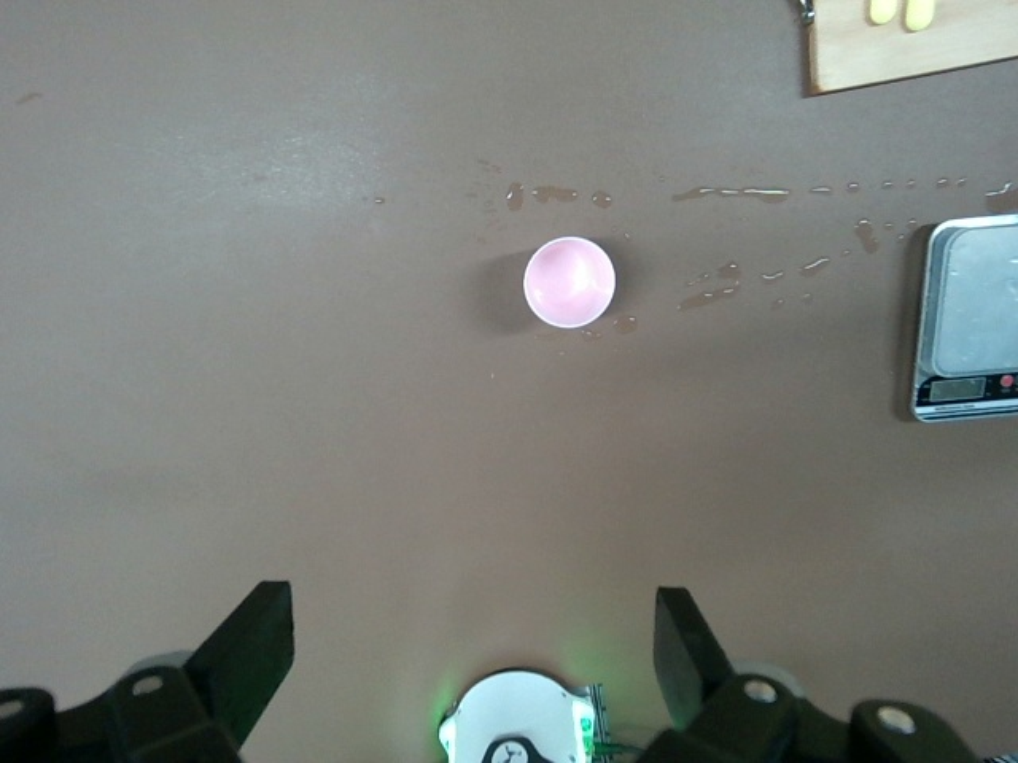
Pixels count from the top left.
Q: Tell me how wide the pink cup is.
A: I'd put it at 0.082 meters.
Q: Estimate the distance between the camera and the scale located at <966, 348>.
A: Roughly 0.597 meters from the viewpoint.
Q: Work out how far the pink cup is from the camera's viewpoint.
A: 0.580 meters, roughly.
Q: Judging from the image, how far is the pink cup located at <570, 274> from the scale located at <966, 348>?
A: Roughly 0.396 meters in a straight line.
